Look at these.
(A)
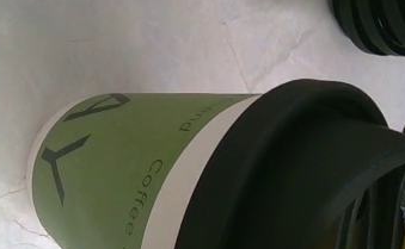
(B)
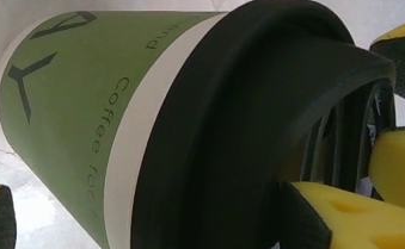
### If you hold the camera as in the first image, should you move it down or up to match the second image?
down

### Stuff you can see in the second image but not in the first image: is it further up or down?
down

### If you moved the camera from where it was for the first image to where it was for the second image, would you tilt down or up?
down

